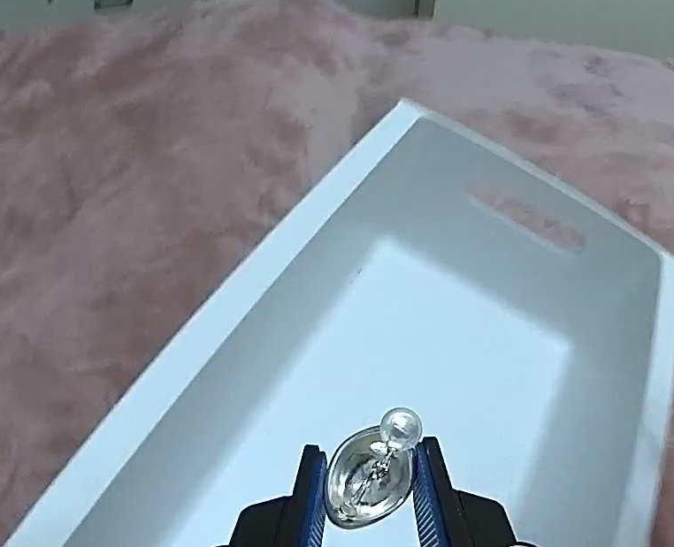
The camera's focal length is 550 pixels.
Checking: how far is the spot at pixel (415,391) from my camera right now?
From where the picture was taken, the spot at pixel (415,391) is about 29.5 cm away.
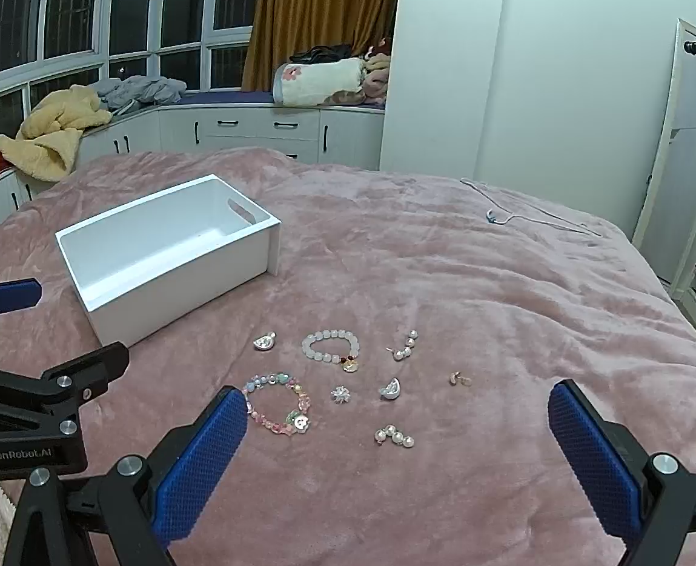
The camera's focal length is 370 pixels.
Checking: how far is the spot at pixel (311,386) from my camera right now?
From where the picture was taken, the spot at pixel (311,386) is about 40.9 cm away.
